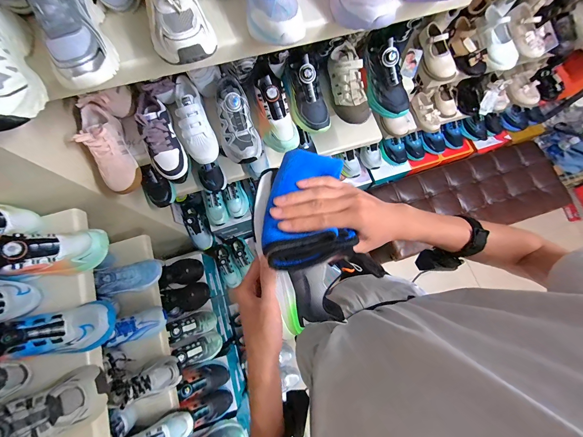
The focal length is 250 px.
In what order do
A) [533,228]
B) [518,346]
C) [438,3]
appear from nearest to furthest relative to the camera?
[518,346] < [438,3] < [533,228]

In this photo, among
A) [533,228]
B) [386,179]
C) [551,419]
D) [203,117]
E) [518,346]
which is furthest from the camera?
[533,228]

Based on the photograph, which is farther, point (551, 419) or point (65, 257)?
point (65, 257)

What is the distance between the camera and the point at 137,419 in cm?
77.8

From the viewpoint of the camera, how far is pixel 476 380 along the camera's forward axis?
21.3 cm

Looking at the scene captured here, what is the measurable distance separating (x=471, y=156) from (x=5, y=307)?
177.4cm

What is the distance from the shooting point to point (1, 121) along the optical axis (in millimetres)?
371

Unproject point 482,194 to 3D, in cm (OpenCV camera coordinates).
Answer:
(97.9, -12.1, 127.9)

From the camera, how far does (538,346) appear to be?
233 millimetres

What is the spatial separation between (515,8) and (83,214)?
4.613 ft

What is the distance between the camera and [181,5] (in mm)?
399

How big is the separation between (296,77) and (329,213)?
540mm

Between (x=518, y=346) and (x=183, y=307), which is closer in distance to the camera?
(x=518, y=346)

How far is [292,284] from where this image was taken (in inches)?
13.52

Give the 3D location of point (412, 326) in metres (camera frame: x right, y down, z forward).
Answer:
(0.155, 0.139, 0.320)

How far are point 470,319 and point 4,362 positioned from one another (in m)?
0.812

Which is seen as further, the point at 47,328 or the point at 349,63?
the point at 349,63

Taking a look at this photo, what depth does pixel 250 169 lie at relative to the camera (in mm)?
949

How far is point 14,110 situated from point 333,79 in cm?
68.6

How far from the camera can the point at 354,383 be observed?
12.19 inches

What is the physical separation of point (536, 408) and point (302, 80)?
2.358 feet

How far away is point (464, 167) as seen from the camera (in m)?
1.302

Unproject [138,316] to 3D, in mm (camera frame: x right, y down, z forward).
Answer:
(-507, 326, 829)
